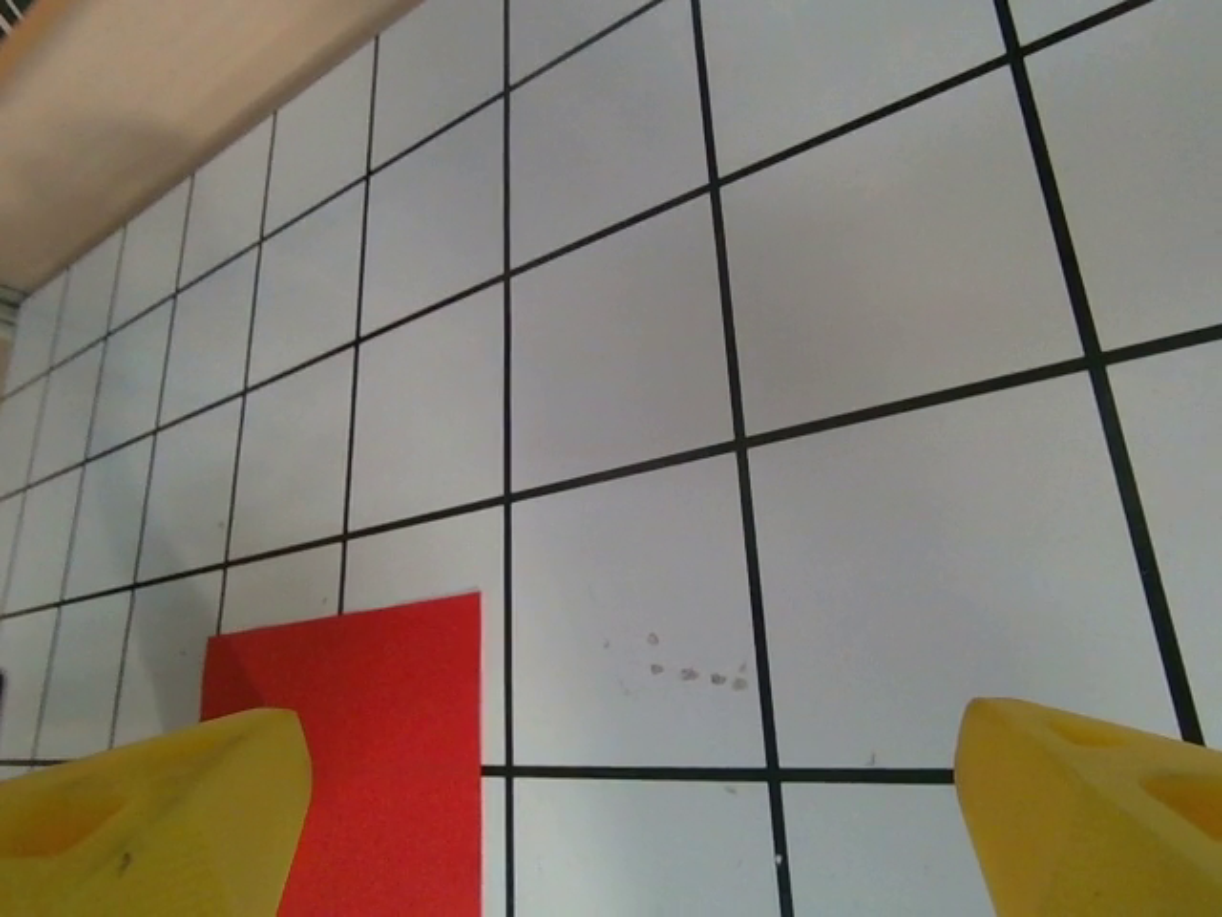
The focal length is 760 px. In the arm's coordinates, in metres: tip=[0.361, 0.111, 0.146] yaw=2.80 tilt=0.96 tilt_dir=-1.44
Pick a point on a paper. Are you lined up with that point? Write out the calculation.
Paper: pixel (363, 744)
Spot straight below the gripper: (906, 737)
Gap right in the image: about -0.218 m
Gap up in the image: about 0.001 m
Image right, in the arm's axes = (cos(yaw), sin(yaw)) = (cos(2.80), sin(2.80)) = (-0.942, 0.335)
Image up, in the arm's axes = (-sin(yaw), cos(yaw)) = (-0.335, -0.942)
Move = gap right * image right + gap up * image up = -0.218 * (-0.942, 0.335) + 0.001 * (-0.335, -0.942) = (0.205, -0.074) m
Goal = tip + move = (0.361, 0.111) + (0.205, -0.074) = (0.566, 0.037) m
Distance to move = sqrt(0.205^2 + (-0.074)^2) = 0.218 m
Lined up (within 0.02 m)? 0.218 >= 0.02, so no
